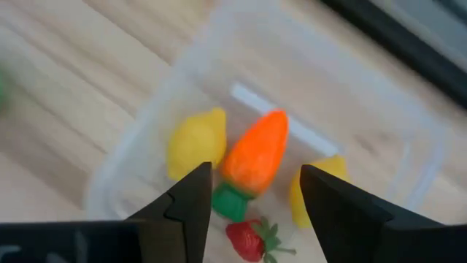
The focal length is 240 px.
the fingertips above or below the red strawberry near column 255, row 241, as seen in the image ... above
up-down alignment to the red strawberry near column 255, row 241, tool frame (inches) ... 3.4 down
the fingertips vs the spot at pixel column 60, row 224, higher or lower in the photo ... higher
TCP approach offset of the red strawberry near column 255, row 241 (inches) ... 1.7
